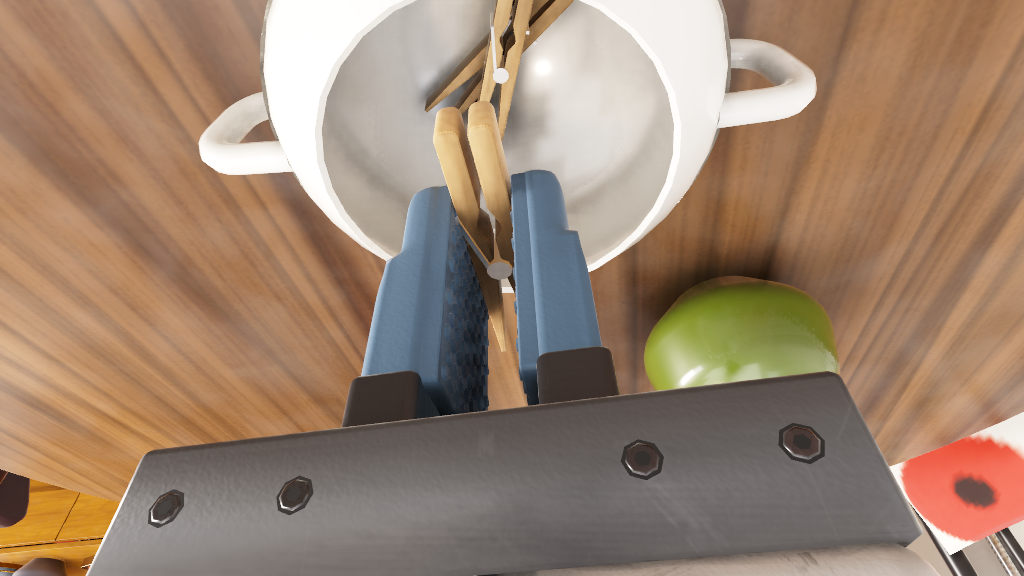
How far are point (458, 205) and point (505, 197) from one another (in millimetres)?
10

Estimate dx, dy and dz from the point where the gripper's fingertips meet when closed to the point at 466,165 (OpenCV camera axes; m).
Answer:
(-0.006, -0.012, -0.026)

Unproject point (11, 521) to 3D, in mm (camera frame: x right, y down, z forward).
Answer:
(-972, 454, 1014)

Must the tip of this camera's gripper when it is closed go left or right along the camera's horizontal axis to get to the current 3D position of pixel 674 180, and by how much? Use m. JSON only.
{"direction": "right", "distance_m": 0.051}

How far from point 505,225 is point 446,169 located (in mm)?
19

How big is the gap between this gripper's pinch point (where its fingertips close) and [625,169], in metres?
0.108

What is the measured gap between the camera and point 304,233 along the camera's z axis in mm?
282

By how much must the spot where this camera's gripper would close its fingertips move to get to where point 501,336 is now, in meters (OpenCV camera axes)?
(0.001, 0.026, 0.015)

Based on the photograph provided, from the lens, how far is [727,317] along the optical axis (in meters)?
0.273

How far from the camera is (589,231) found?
0.707 feet

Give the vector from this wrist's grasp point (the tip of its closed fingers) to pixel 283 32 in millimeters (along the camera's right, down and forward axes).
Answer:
(-55, -53, 2)

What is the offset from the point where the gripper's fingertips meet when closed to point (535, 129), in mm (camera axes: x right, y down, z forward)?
(14, -59, 102)

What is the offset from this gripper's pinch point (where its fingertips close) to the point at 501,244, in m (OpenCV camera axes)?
(0.001, 0.002, -0.010)

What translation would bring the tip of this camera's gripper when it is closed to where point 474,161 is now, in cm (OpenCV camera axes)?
(-0.4, -1.3, -2.6)

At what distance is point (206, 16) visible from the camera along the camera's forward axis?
0.200 m

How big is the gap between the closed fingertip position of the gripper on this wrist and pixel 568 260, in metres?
0.040

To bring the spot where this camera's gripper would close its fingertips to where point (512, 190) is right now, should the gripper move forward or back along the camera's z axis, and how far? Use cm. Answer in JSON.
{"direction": "back", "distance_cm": 1.9}

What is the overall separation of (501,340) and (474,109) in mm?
67

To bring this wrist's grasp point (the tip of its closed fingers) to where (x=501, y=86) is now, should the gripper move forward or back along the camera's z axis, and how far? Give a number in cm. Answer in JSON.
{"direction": "forward", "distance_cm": 6.9}

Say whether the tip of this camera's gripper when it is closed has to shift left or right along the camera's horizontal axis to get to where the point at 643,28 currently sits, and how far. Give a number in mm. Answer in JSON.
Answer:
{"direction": "right", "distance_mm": 34}
